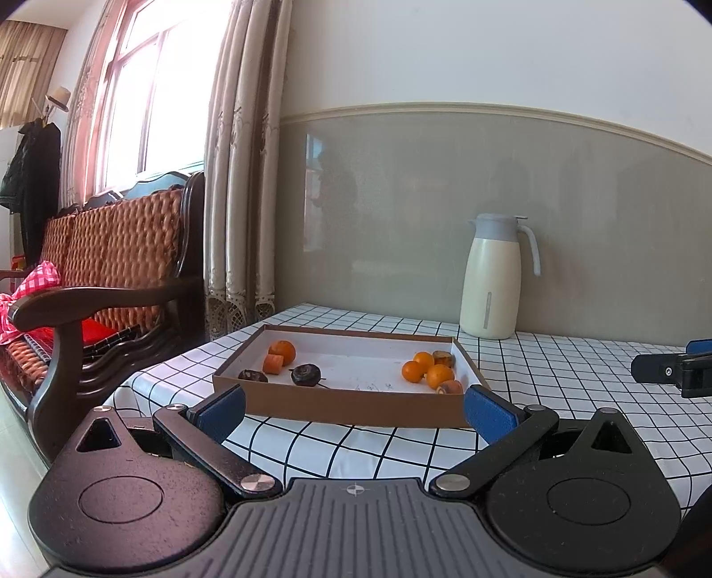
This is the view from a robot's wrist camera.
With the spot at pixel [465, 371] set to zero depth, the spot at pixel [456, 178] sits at 29 centimeters.
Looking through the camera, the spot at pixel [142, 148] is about 122 centimeters away.
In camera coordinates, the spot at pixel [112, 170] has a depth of 139 centimeters.
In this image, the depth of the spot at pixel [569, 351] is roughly 60 centimeters.
